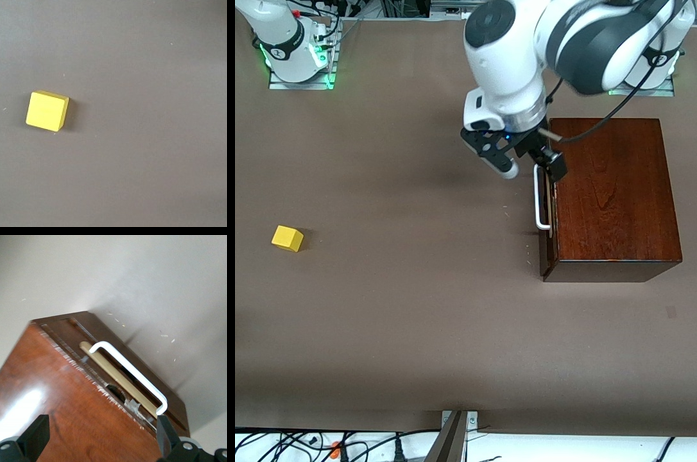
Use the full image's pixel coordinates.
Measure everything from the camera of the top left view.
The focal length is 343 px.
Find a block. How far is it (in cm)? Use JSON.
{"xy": [47, 110], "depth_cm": 50.4}
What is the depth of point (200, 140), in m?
0.56
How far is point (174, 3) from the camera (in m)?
0.51
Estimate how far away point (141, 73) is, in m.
0.54
